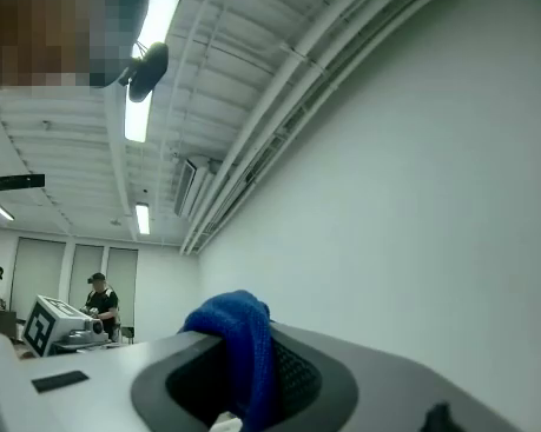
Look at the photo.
the spot at column 206, row 91/the spot at column 195, row 164 farther from lens ... spot at column 195, row 164
line length the spot at column 250, row 98 to the spot at column 195, row 164 (metres) ... 0.9
the spot at column 195, row 165 distance from viewpoint (metres) ... 1.9
viewer distance to the spot at column 250, row 98 (metres) ... 1.5
